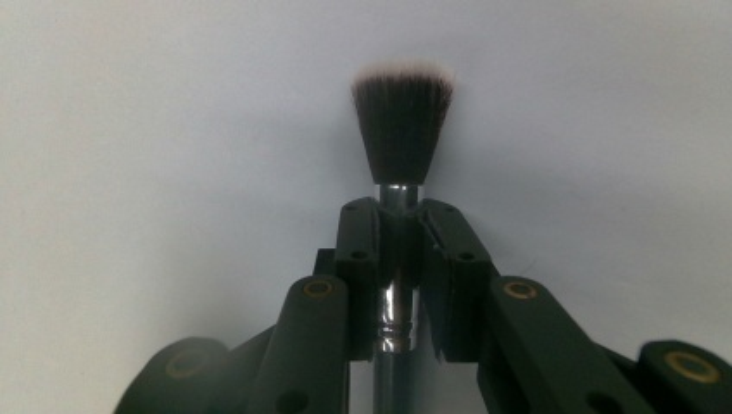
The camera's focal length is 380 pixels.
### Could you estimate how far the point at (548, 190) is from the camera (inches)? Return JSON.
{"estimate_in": 4.1}

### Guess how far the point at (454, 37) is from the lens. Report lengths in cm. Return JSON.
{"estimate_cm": 10.2}

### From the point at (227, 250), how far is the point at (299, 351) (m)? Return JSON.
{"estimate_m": 0.071}

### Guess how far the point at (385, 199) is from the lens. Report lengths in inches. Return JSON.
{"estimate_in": 3.5}

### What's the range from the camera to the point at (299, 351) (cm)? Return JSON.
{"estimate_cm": 5.4}

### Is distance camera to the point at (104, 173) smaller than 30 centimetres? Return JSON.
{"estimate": true}

